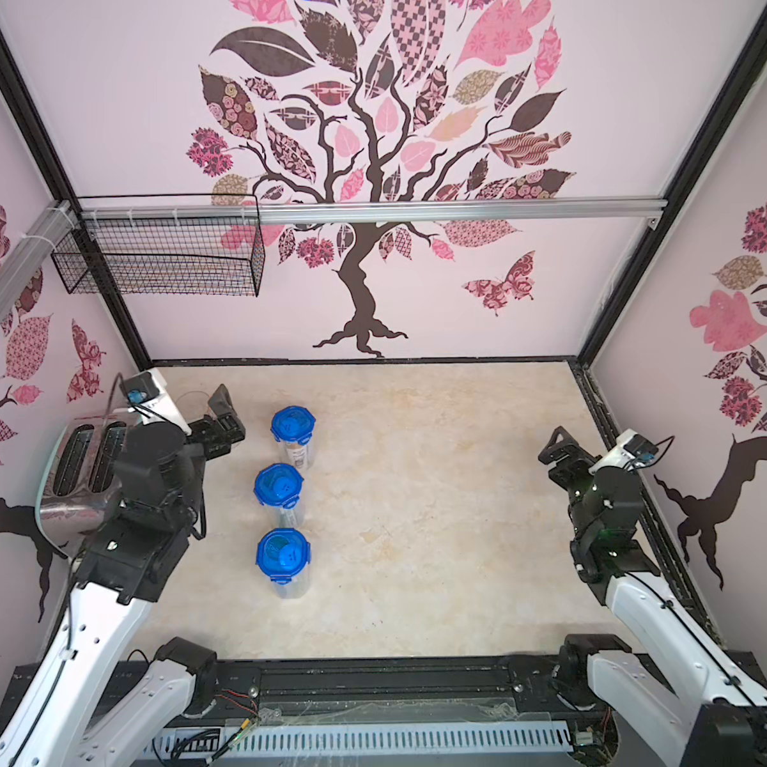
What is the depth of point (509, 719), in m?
0.726
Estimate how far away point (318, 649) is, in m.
0.800
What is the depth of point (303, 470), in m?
1.006
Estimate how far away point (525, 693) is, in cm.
74.3
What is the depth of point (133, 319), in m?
1.168
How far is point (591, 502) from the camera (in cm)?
64.2
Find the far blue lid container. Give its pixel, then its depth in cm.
(294, 427), 92.2 cm
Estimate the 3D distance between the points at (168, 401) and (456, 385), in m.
0.809
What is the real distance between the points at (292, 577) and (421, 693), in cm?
29.0
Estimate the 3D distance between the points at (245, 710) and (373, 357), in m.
0.852
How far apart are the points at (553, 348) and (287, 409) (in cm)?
81.1
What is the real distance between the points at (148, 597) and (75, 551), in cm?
63.1
